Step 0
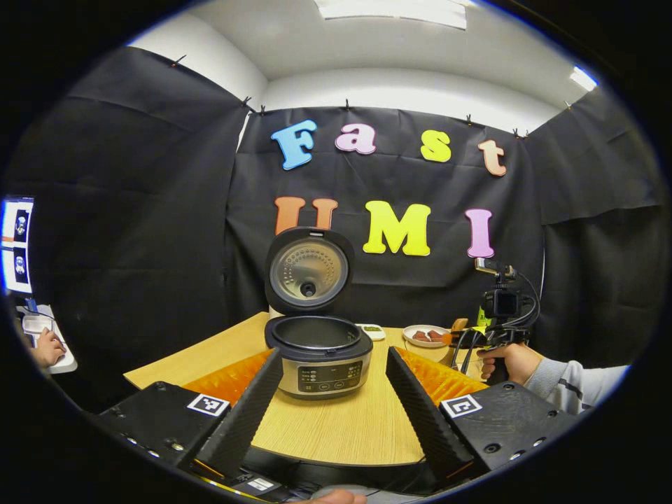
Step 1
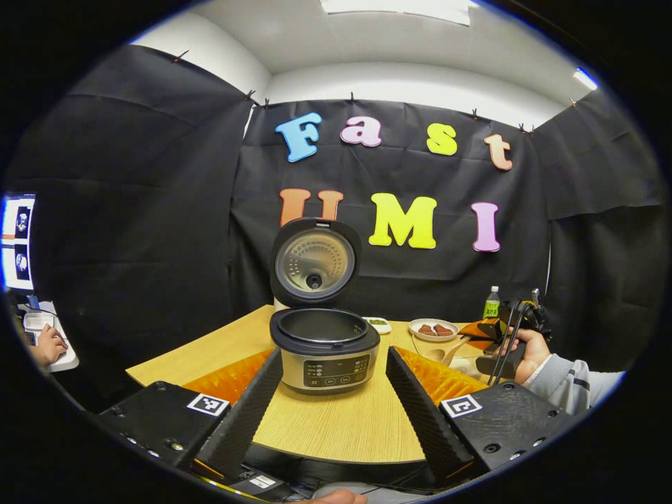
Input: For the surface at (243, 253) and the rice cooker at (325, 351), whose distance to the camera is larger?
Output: surface at (243, 253)
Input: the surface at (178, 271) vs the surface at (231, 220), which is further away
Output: surface at (231, 220)
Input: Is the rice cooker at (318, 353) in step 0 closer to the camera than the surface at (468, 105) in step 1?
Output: Yes.
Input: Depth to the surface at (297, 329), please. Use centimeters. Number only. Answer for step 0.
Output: 47.4
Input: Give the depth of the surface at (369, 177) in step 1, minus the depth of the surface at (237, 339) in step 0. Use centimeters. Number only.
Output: 41.4
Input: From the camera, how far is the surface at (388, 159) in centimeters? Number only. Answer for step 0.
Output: 104.3
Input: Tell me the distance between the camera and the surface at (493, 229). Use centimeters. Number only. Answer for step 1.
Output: 94.4
